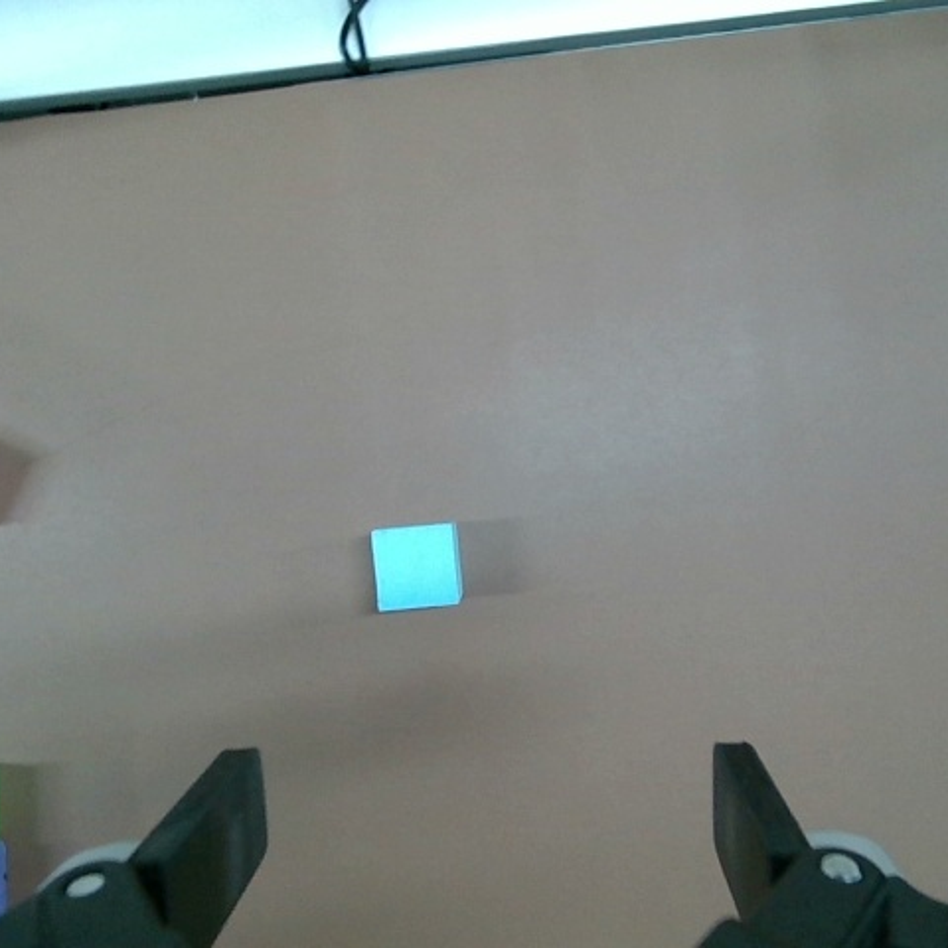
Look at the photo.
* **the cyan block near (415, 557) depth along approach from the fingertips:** 38.7 centimeters
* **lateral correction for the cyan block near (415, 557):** left
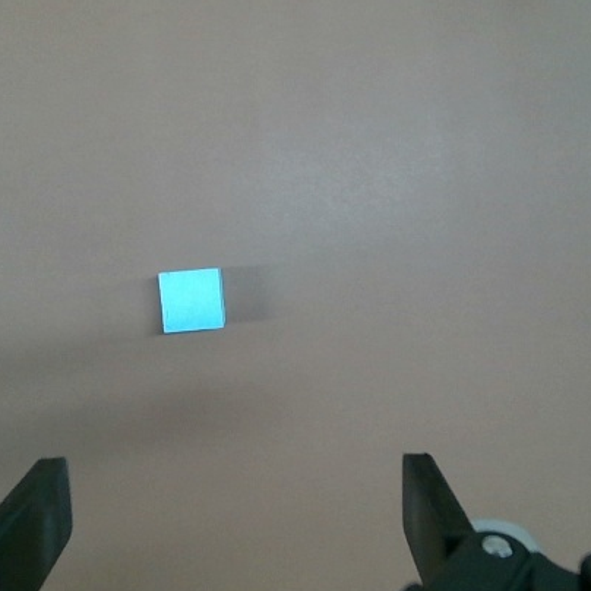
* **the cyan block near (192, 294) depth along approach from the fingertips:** 39.0 centimeters
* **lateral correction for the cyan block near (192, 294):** left
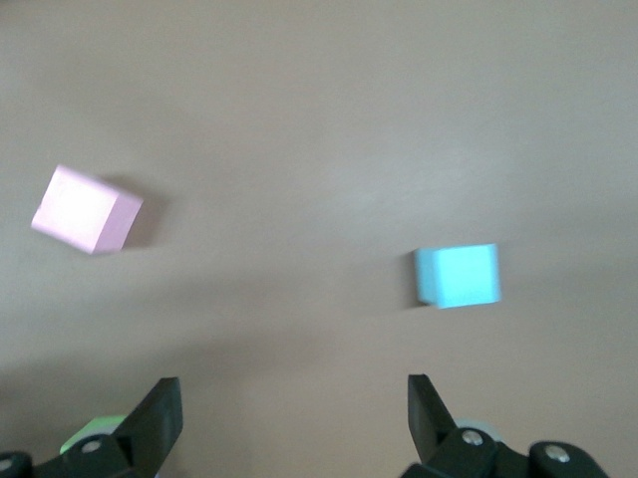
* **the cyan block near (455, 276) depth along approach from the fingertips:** 22.0 centimeters
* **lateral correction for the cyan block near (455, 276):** right
